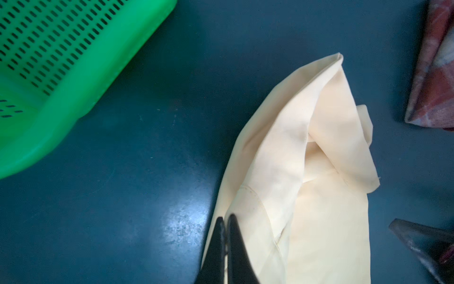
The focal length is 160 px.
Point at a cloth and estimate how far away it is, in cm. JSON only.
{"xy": [300, 179], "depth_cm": 12.7}
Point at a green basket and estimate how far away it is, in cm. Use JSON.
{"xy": [55, 32], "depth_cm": 16.4}
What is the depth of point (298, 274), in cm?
23.8
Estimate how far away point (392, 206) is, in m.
0.28
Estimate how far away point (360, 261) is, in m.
0.27
